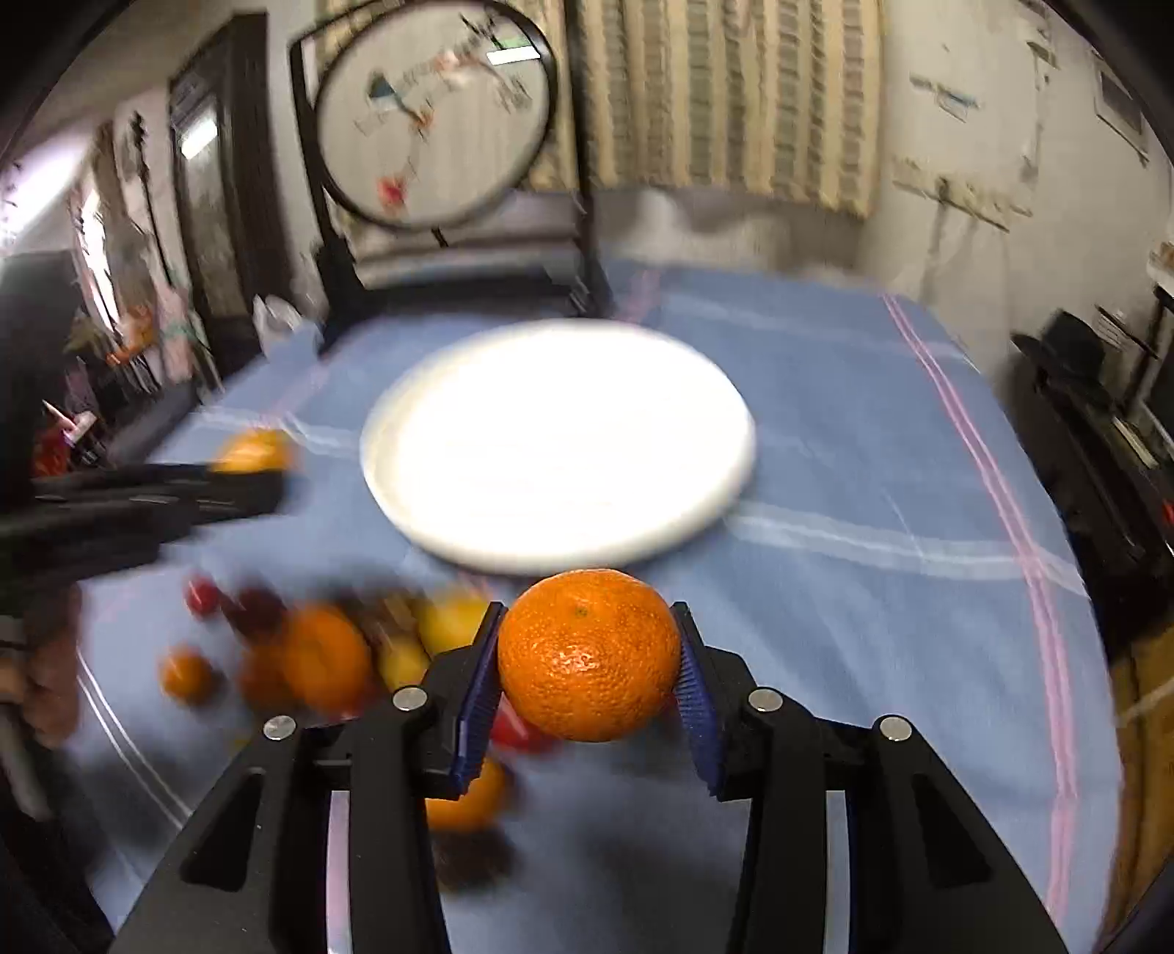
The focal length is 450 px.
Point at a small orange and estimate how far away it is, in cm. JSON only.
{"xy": [588, 647], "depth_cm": 9.3}
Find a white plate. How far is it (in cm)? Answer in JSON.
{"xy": [536, 445], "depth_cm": 31.3}
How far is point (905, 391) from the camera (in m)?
0.34
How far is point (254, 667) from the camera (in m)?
0.17
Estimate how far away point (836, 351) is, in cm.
40.8
